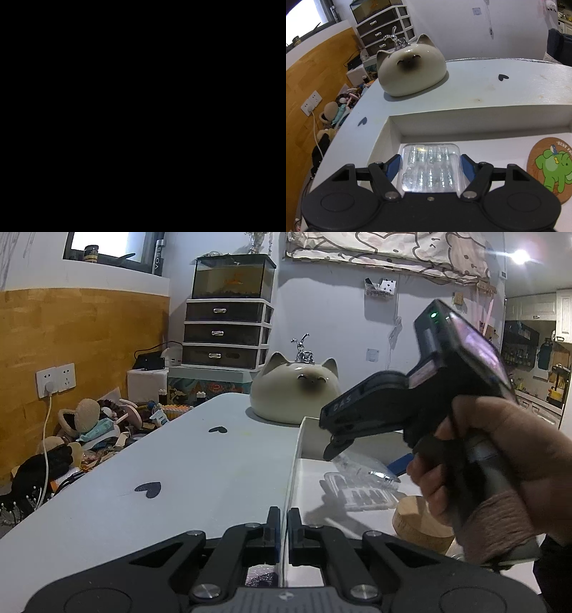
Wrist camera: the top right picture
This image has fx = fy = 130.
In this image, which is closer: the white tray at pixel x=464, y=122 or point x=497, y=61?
the white tray at pixel x=464, y=122
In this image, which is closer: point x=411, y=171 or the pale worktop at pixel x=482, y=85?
point x=411, y=171
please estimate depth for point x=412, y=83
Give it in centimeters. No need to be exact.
28 cm
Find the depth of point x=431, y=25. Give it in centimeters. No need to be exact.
78 cm
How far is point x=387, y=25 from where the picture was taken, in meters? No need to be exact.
0.63 m
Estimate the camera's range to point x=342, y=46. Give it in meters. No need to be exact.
0.77 m
